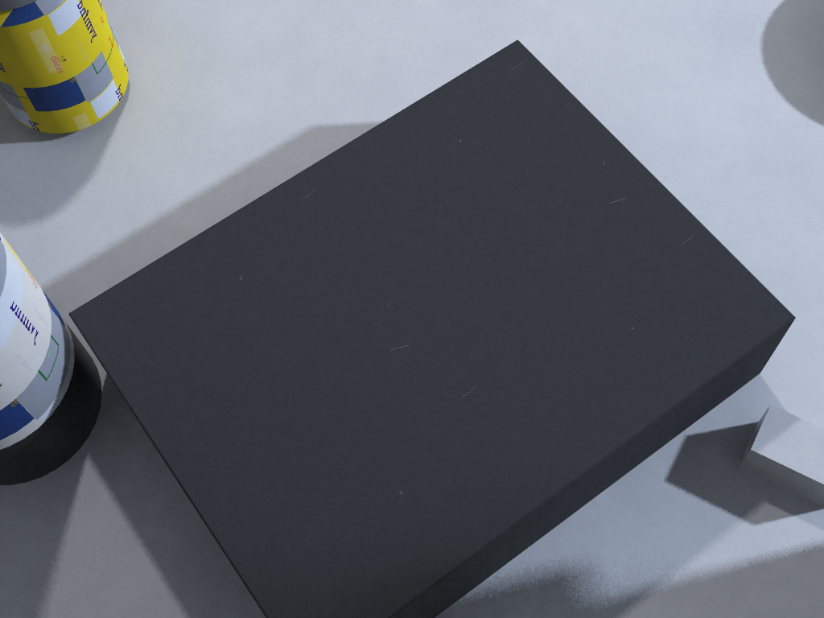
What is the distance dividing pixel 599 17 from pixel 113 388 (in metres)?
0.314

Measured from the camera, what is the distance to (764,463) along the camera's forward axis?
1.487 ft

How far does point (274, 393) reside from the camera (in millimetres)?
427

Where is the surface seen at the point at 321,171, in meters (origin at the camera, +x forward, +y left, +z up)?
(0.473, 0.039, 0.059)

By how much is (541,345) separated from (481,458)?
2.07 inches

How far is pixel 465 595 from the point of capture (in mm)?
448

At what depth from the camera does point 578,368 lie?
1.403 ft

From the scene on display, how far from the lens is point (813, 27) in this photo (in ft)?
1.875

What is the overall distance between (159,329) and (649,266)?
201 mm

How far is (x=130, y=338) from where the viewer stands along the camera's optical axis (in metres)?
0.440

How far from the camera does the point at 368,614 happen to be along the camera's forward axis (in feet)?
1.274

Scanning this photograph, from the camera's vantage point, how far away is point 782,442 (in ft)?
1.477

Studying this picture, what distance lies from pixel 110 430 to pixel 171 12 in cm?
23.9

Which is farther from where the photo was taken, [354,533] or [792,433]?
[792,433]

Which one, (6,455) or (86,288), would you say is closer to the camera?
(6,455)

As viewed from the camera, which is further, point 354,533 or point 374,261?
point 374,261

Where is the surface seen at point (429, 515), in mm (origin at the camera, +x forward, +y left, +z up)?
(404, -6, -76)

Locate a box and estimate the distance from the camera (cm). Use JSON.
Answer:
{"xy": [430, 347], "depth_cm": 43.4}
